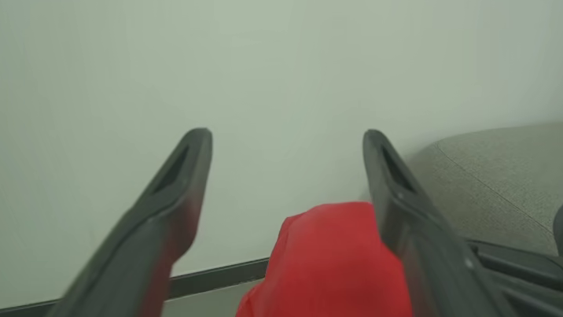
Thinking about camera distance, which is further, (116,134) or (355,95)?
(355,95)

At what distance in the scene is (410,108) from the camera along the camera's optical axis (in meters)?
0.687

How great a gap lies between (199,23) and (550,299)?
1.515ft

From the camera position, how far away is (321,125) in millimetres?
637

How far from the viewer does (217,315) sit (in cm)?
68.0

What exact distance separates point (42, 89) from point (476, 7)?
0.666m

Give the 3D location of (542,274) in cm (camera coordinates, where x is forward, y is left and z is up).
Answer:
(14.1, -9.7, -4.3)

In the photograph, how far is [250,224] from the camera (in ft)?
2.262

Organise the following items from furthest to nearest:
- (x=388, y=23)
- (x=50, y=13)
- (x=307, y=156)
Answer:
(x=307, y=156) → (x=388, y=23) → (x=50, y=13)

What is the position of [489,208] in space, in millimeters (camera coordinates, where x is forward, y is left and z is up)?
(549, -303, -73)

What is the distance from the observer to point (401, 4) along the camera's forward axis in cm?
56.8

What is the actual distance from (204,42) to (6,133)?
0.273 meters

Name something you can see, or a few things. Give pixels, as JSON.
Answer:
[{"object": "clothing", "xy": [321, 293]}]

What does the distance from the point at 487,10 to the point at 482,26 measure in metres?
0.028

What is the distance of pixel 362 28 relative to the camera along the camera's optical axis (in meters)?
0.569

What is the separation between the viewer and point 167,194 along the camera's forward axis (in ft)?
0.283

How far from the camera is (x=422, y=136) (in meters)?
0.734

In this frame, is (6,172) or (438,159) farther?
(438,159)
